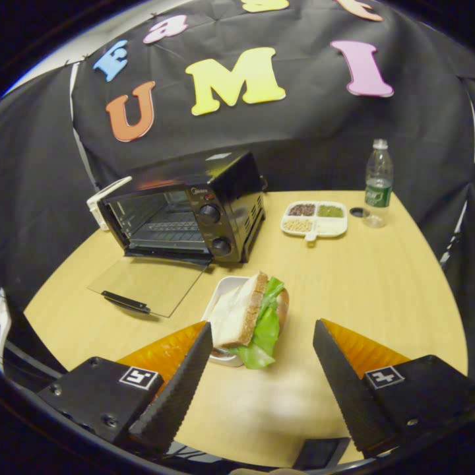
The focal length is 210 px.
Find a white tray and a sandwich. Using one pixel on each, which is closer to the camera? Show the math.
White tray: pixel (326, 226), depth ≈ 45.3 cm
Sandwich: pixel (247, 317), depth ≈ 19.5 cm
Depths: 19.5 < 45.3
Closer to the camera: sandwich
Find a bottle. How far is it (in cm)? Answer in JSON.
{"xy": [379, 165], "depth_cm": 35.4}
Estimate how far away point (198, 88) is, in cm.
55.0
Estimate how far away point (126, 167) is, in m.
0.82
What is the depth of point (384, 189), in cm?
36.8
